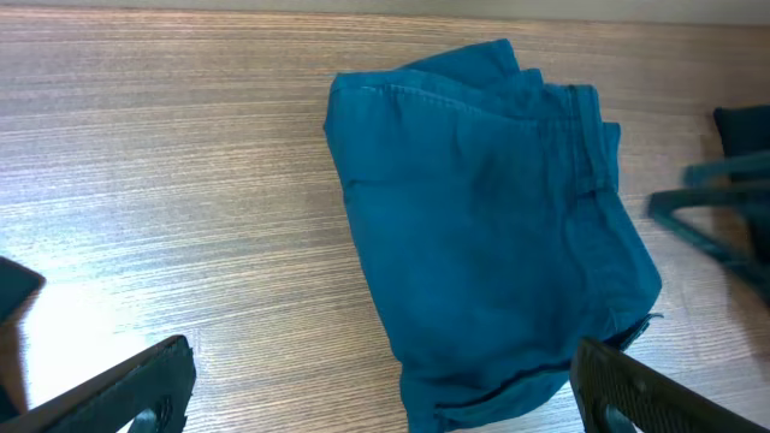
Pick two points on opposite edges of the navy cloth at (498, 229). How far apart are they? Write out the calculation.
Physical size ≈ 32.3 cm
Endpoints: (450, 52), (545, 401)
Size in pixels = √((545 − 450)² + (401 − 52)²) = 362 px
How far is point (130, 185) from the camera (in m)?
0.31
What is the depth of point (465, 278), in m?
0.30
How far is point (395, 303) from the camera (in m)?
0.28
